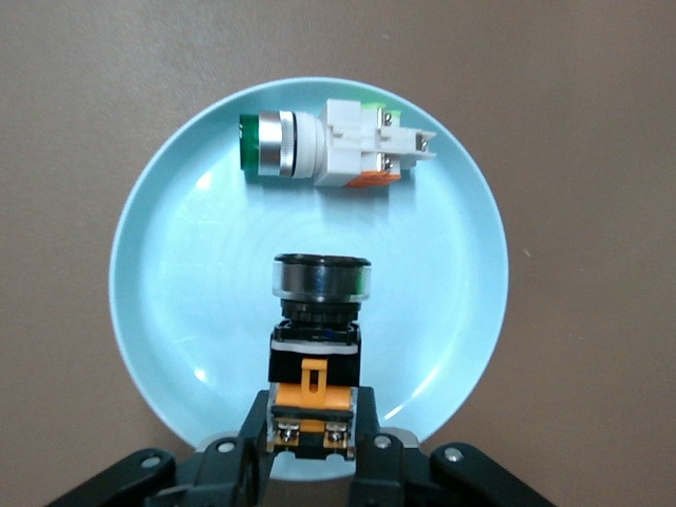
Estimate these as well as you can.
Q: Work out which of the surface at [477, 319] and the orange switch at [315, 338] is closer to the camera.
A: orange switch at [315, 338]
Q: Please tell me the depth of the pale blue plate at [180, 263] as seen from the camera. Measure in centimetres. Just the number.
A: 18.6
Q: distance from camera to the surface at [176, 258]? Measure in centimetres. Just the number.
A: 18.5
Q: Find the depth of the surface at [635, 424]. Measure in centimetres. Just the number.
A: 26.2
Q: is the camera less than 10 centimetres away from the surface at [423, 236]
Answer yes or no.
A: No
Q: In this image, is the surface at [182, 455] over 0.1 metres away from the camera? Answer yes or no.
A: Yes
